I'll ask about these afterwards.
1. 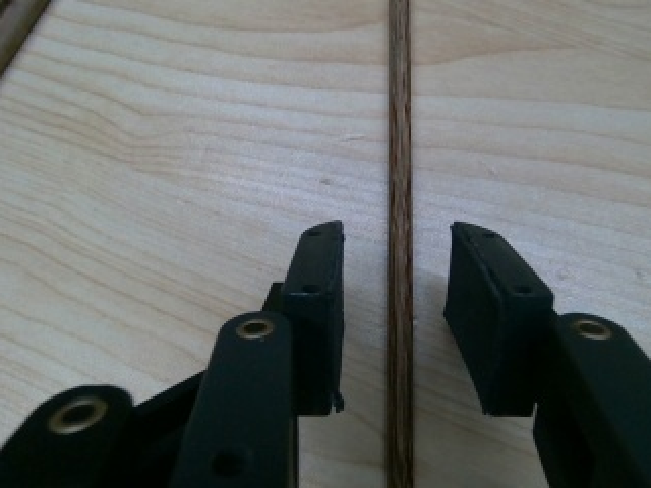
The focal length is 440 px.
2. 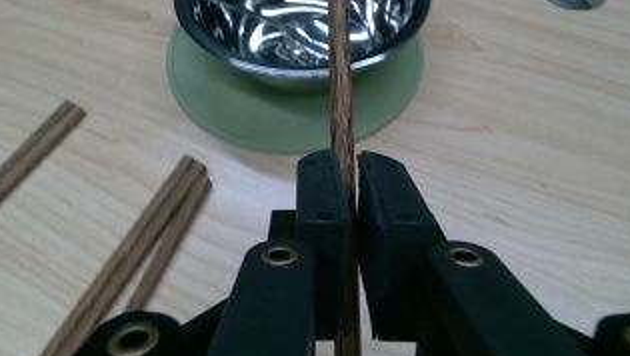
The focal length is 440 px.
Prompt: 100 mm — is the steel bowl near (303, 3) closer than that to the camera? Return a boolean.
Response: False

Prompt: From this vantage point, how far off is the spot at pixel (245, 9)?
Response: 255 mm

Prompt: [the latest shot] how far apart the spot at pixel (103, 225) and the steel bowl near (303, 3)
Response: 182 mm

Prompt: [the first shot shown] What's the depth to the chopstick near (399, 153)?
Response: 131 mm

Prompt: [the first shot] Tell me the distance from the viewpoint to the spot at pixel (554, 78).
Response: 135 mm

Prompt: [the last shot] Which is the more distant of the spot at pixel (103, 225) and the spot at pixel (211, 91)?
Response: The spot at pixel (211, 91)

